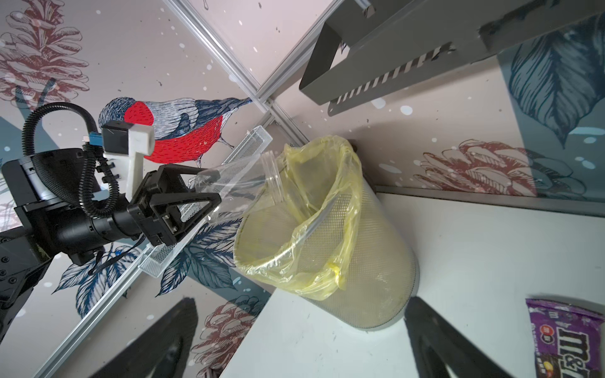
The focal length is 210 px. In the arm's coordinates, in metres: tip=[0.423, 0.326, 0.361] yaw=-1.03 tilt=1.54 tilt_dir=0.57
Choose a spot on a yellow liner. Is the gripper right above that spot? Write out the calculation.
Yellow liner: at (327, 164)
Where the gripper would land: below the image
Error right in the image: about -0.014 m
Error up in the image: about 0.335 m
Image right, in the arm's axes = (cos(yaw), sin(yaw)) = (cos(-1.03), sin(-1.03)) = (0.515, -0.857)
Image up, in the arm's axes = (-sin(yaw), cos(yaw)) = (0.857, 0.515)
Move = error right * image right + error up * image up = -0.014 * (0.515, -0.857) + 0.335 * (0.857, 0.515) = (0.280, 0.185) m
Goal = tip + move = (0.423, 0.326) + (0.280, 0.185) = (0.703, 0.511) m
Distance to move = sqrt(0.280^2 + 0.185^2) = 0.336 m
Lined up (within 0.02 m)? 0.336 >= 0.02, so no
